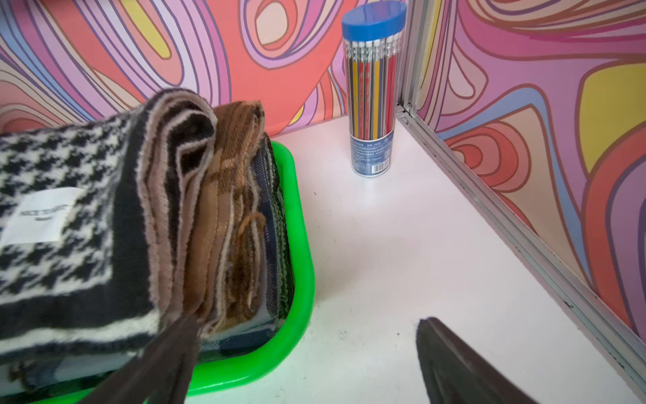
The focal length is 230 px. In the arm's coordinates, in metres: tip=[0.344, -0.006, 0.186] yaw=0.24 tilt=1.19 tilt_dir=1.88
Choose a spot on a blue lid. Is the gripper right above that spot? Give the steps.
Blue lid: pixel (373, 21)
Spot straight below the gripper: (342, 380)
Offset right in the image ≈ 0.065 m
Offset up in the image ≈ 0.256 m
Image right, in the arm's axes = (cos(yaw), sin(yaw)) = (cos(0.24), sin(0.24)) = (0.971, 0.238)
Image up, in the arm's axes = (-sin(yaw), cos(yaw)) = (-0.238, 0.971)
Move = offset right · image right + offset up · image up = 0.065 · (0.971, 0.238) + 0.256 · (-0.238, 0.971) = (0.002, 0.264) m
Goal = tip + move = (0.344, -0.006) + (0.002, 0.264) = (0.346, 0.258) m
Length of the move = √(0.002² + 0.264²) = 0.264 m
Lined up (within 0.02 m)? 0.264 ≥ 0.02, so no
